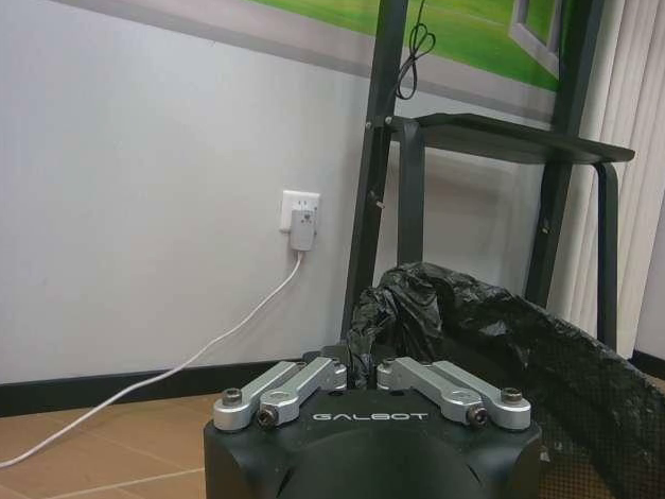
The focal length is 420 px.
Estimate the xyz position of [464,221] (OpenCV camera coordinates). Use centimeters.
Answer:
(34.1, -7.2, 108.4)

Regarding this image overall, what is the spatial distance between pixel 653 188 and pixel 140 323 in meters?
1.360

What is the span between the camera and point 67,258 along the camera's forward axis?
716 millimetres

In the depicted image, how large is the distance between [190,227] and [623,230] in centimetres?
112.4

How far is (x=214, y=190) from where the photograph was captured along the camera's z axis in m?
0.802

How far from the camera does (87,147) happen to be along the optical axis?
702 mm

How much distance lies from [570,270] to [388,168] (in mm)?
560

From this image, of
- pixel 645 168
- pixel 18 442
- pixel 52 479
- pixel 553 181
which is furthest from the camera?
pixel 645 168

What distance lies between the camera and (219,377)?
2.821ft

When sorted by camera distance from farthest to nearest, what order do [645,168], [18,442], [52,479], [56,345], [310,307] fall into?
[645,168] → [310,307] → [56,345] → [18,442] → [52,479]

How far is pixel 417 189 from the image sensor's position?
69.2cm

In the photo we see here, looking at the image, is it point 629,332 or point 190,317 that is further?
point 629,332

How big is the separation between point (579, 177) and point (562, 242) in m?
0.169

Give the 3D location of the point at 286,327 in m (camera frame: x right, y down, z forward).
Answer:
(-0.100, 0.171, 0.916)

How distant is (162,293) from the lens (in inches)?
31.21

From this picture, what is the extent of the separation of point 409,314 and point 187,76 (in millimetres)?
671

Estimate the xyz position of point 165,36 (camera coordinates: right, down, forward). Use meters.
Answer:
(-0.286, -0.365, 0.723)

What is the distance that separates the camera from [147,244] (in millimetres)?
767

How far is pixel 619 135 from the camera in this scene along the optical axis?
41.98 inches

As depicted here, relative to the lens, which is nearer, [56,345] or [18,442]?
[18,442]

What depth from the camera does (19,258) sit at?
686mm

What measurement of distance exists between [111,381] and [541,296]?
98.9 centimetres

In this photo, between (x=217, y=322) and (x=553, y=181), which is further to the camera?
(x=553, y=181)
